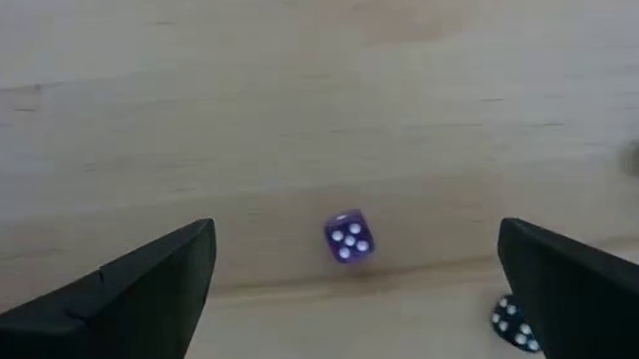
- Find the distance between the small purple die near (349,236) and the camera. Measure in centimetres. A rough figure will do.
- 13 cm
